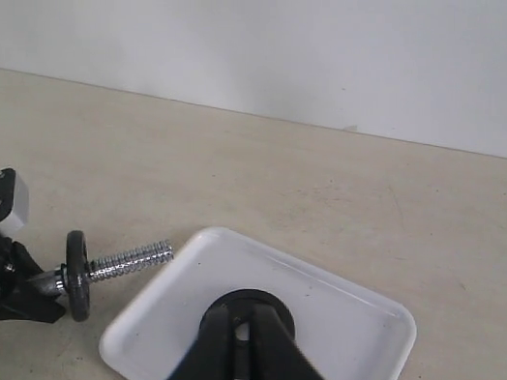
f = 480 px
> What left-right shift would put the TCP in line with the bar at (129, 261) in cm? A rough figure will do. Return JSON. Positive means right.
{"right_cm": -12}
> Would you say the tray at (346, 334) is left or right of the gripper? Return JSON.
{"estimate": "right"}
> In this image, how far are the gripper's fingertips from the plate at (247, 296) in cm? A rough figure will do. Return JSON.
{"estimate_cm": 37}
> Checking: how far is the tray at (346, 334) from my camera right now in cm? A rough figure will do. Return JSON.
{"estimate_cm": 46}
